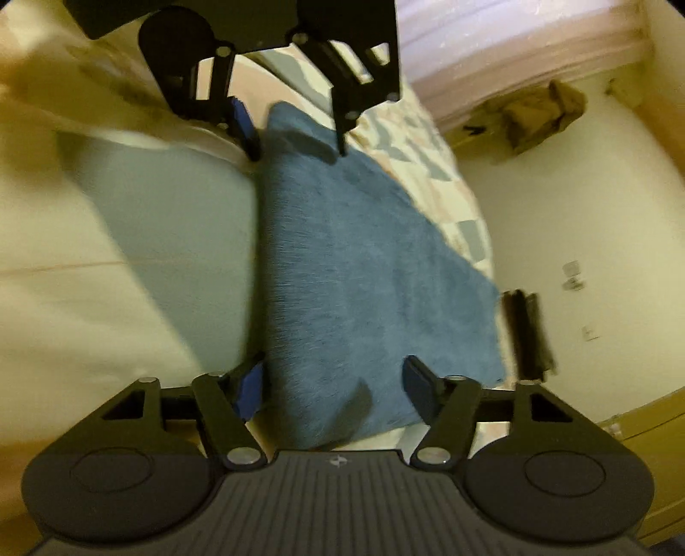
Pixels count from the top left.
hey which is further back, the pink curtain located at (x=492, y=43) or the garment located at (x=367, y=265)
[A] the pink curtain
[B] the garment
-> A
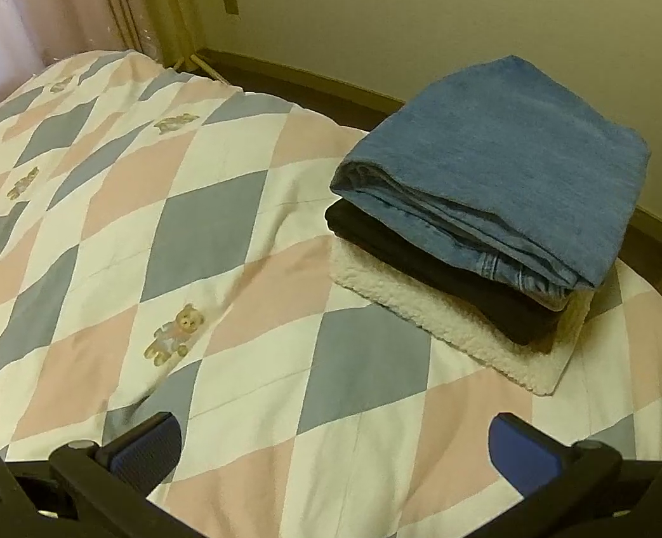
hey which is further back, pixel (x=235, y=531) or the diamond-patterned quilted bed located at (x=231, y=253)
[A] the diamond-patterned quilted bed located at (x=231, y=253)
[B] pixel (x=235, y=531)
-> A
